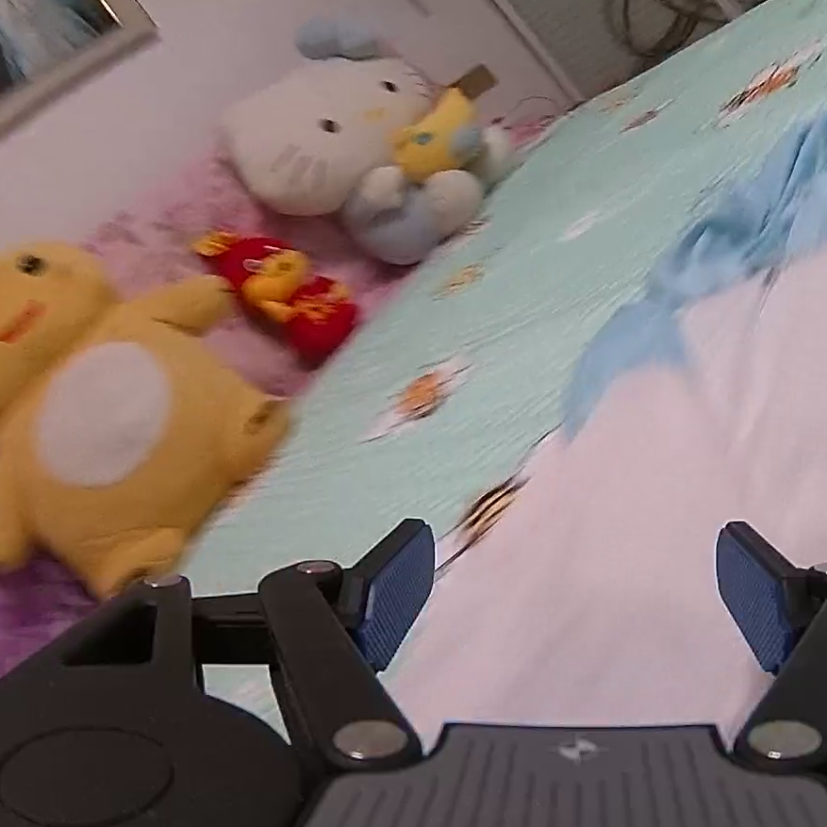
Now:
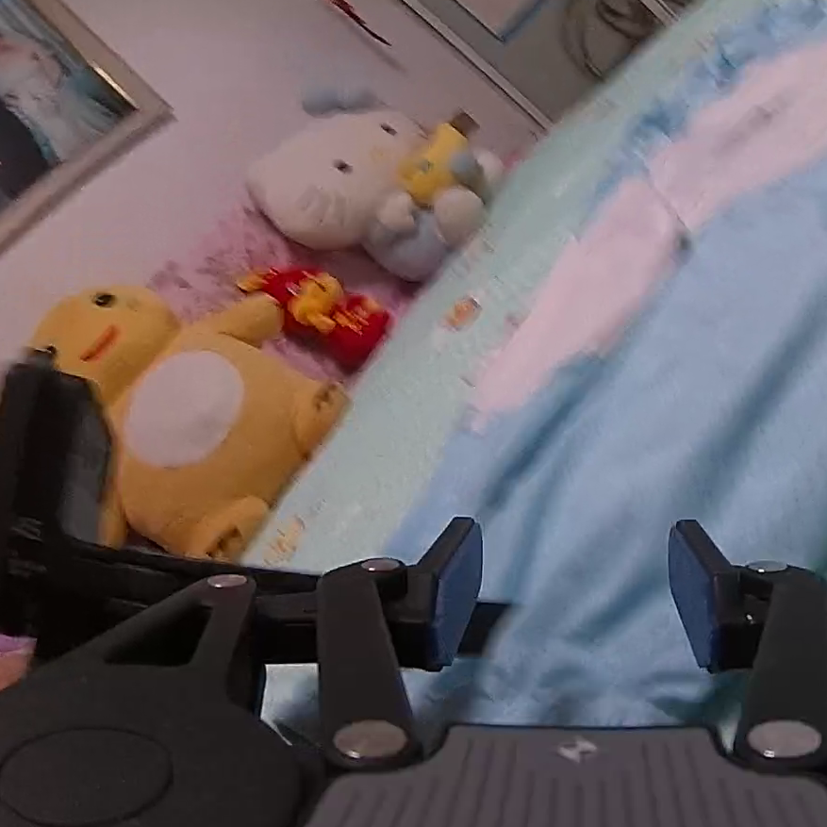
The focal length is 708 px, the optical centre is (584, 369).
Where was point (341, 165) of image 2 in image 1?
[328, 124]
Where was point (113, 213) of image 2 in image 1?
[74, 144]
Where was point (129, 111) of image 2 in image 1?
[110, 27]
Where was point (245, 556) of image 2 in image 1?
hidden
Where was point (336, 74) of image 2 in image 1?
[348, 7]
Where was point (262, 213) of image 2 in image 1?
[233, 166]
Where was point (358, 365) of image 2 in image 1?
[317, 364]
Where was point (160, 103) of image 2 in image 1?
[146, 20]
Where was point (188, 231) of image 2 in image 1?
[151, 173]
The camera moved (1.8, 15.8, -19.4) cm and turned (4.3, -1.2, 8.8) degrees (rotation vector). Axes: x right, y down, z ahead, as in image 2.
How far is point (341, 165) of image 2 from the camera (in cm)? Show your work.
In image 1: (328, 124)
Lens distortion: too large to triangulate
Depth by eye ≈ 148.1 cm
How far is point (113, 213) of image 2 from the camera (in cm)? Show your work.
In image 1: (74, 144)
Lens distortion: too large to triangulate
Depth by eye ≈ 143.9 cm
